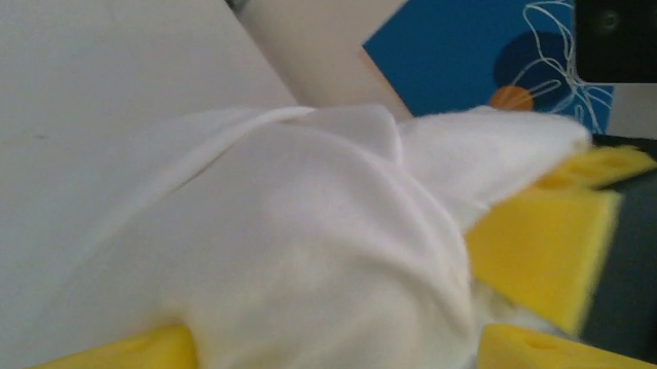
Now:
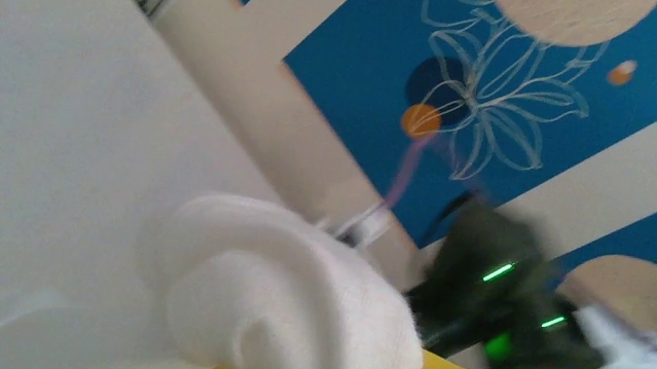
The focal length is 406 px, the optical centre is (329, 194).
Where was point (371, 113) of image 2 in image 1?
[455, 97]
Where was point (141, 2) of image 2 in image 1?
out of view
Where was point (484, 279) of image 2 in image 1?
moved
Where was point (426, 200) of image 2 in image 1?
hidden
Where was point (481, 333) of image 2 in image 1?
moved
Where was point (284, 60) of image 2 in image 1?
[364, 46]
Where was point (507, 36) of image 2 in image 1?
hidden
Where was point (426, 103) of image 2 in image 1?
[517, 84]
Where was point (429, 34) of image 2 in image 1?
[523, 6]
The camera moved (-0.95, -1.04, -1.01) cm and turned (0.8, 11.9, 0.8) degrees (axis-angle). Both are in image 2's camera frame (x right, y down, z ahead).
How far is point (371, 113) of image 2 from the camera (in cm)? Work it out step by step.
Match in image 1: (455, 97)
Lens distortion: small
Without the rotation = (455, 97) rotated by (-0.8, -11.9, -0.8) degrees = (365, 106)
Shift in y = 106 - 113 = -7 px, too small to triangulate
Depth by eye ≈ 68.0 cm
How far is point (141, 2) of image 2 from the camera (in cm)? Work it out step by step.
Match in image 1: out of view, so can't triangulate
Depth by eye ≈ 71.1 cm
